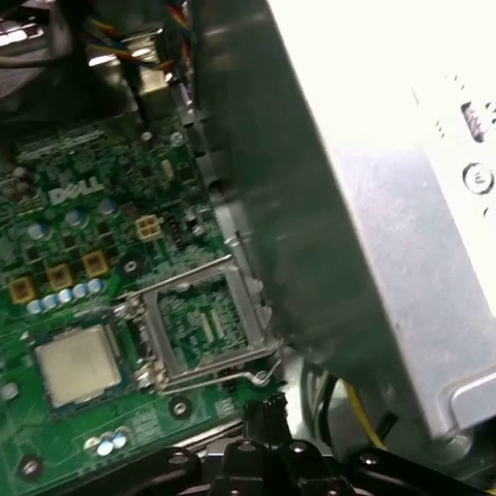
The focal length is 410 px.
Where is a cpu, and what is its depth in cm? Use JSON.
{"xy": [78, 364], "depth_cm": 19.5}
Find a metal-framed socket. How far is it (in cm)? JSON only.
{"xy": [204, 329], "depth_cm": 20.8}
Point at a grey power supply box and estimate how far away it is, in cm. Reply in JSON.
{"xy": [406, 196], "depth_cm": 7.5}
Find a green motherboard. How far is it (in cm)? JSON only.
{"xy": [2, 310], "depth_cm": 20.0}
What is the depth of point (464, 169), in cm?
7.7
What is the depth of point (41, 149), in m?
0.209
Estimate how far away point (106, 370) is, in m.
0.197
